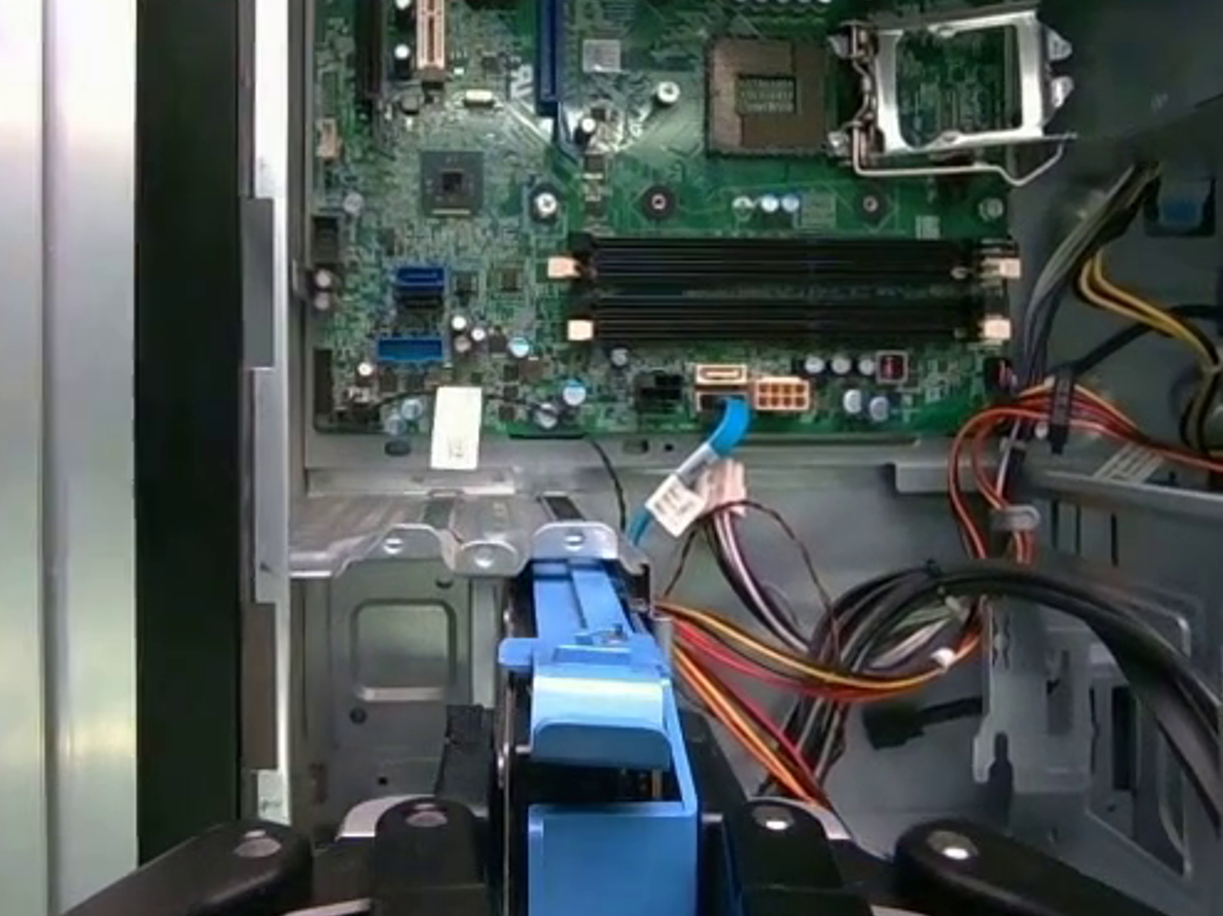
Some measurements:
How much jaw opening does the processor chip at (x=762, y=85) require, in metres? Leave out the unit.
0.041

